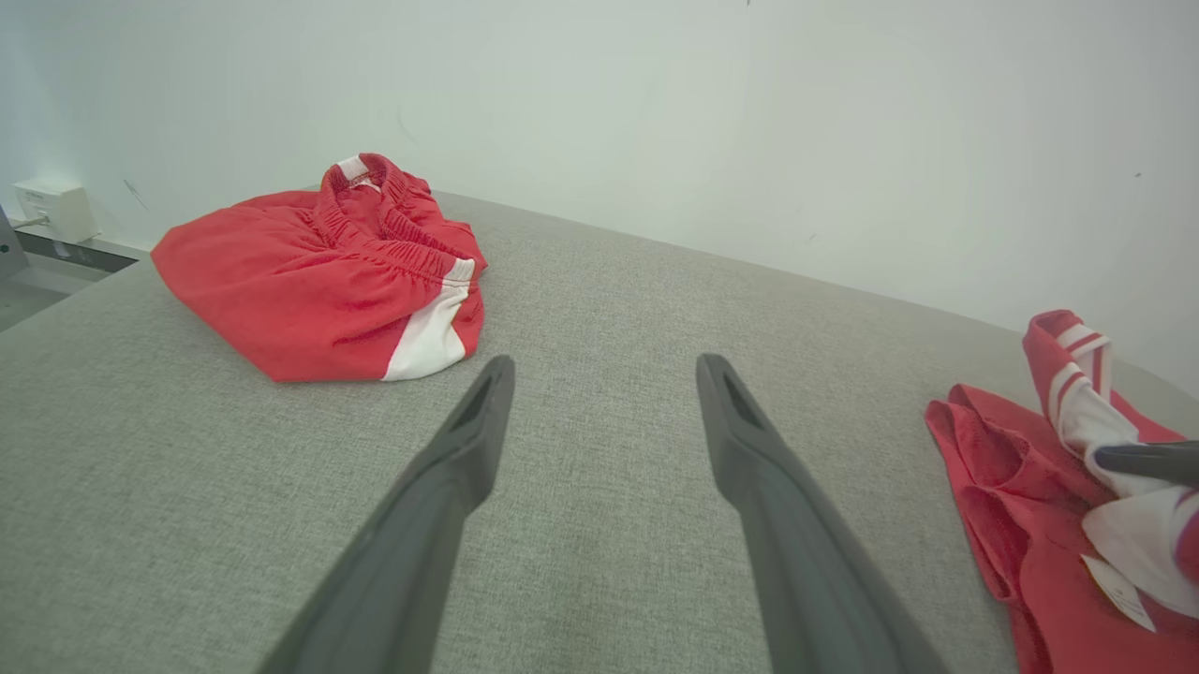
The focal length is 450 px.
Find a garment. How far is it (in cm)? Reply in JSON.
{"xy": [326, 274], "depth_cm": 22.0}
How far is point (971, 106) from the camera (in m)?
0.522
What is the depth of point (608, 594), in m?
0.175
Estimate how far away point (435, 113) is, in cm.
58.2
